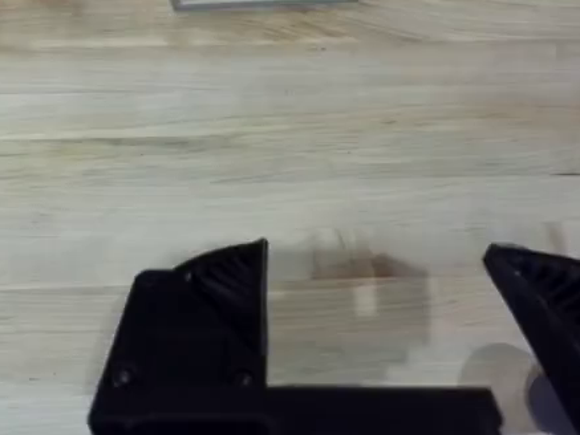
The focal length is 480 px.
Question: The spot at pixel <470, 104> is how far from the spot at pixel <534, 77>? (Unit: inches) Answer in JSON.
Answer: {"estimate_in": 2.8}

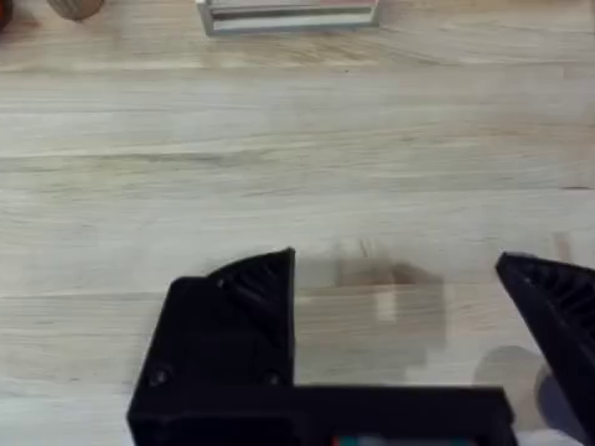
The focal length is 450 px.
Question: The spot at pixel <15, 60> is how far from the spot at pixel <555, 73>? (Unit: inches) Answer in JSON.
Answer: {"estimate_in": 22.4}

